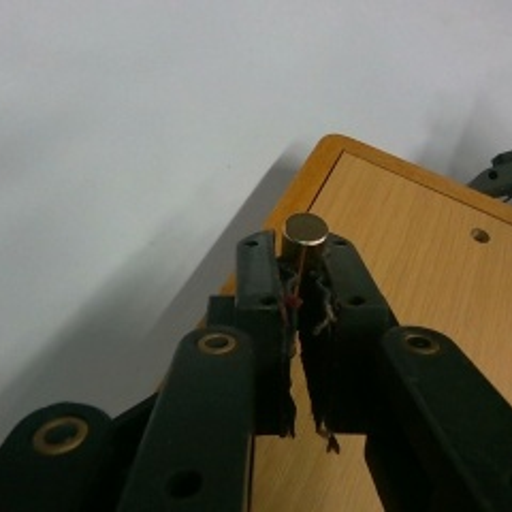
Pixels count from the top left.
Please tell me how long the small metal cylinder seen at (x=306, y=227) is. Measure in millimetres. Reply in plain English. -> The real-world length of the small metal cylinder seen at (x=306, y=227) comes to approximately 11mm.
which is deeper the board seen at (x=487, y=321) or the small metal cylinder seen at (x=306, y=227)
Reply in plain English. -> Of the board seen at (x=487, y=321) and the small metal cylinder seen at (x=306, y=227), the more remote from the camera is the board.
